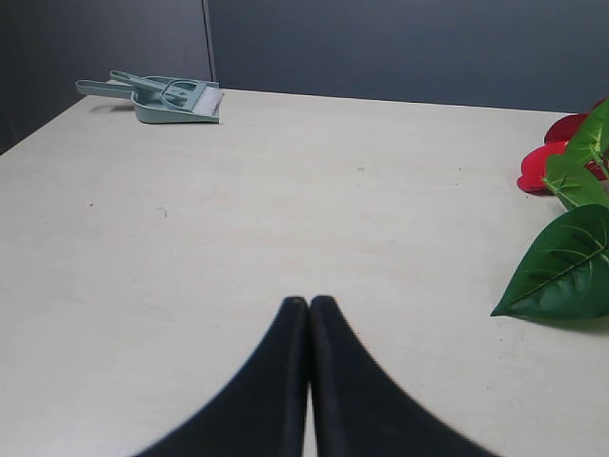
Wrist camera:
Question: Report the point-to-point distance between the point at (x=71, y=333) and the green leaf at (x=565, y=268).
A. 0.225 m B. 0.344 m
Answer: B. 0.344 m

Question: Of the point at (x=432, y=226) and the point at (x=71, y=333), which lies nearer to the camera?
A. the point at (x=432, y=226) B. the point at (x=71, y=333)
Answer: B. the point at (x=71, y=333)

Question: Between the green leaf at (x=565, y=268) and the red flower at (x=558, y=143), which is nearer the lens?
A. the red flower B. the green leaf
Answer: B. the green leaf

Question: what is distance of the brush at (x=166, y=96) to the camera
A. 0.330 m B. 0.589 m C. 1.876 m D. 1.052 m
Answer: B. 0.589 m

Question: Straight-line distance, the point at (x=204, y=440) to the red flower at (x=558, y=143)?
A. 0.948 m B. 1.763 m C. 0.510 m
Answer: C. 0.510 m

Question: More than 0.1 m between the camera and the point at (x=204, y=440)?
A. No B. Yes
Answer: A. No

